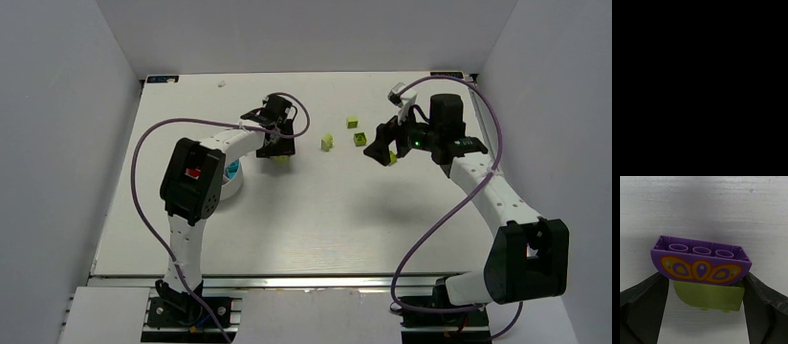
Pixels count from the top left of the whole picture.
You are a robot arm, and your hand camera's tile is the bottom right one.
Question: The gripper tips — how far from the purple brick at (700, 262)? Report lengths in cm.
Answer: About 3.2 cm from the purple brick at (700, 262).

